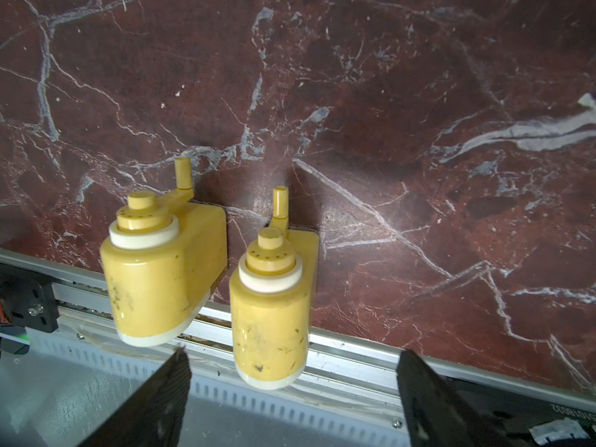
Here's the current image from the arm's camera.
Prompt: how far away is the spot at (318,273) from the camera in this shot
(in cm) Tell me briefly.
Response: About 21 cm.

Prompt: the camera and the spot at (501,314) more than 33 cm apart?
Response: No

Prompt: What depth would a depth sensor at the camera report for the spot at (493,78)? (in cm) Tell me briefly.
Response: I'd estimate 15 cm.

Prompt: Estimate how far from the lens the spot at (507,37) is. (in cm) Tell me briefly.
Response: 14 cm from the camera.

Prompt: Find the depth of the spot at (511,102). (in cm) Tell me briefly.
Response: 15 cm.

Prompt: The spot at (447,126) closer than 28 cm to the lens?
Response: Yes

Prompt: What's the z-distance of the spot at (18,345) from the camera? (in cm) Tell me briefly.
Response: 32 cm.

